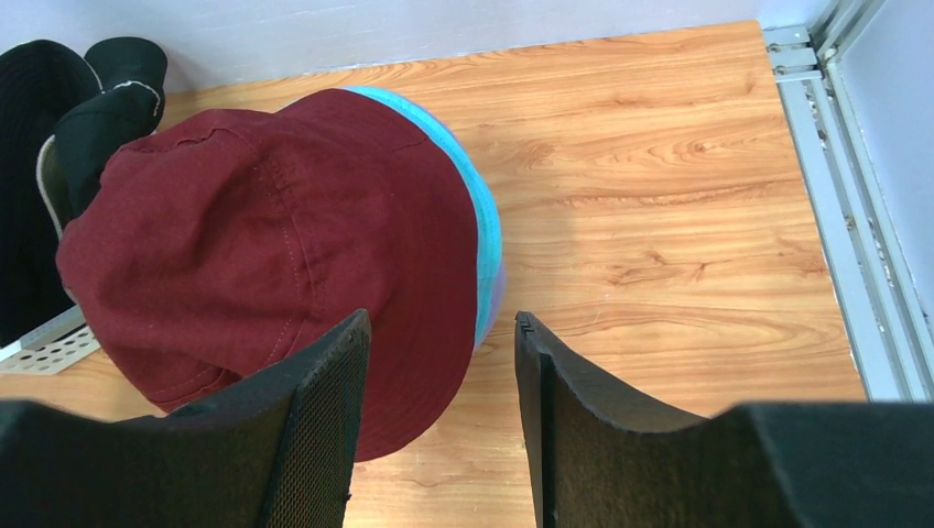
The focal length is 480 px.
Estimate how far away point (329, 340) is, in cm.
11.6
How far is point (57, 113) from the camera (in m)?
0.443
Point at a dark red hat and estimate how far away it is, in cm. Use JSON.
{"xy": [275, 242], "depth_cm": 20.7}
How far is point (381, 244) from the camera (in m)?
0.220
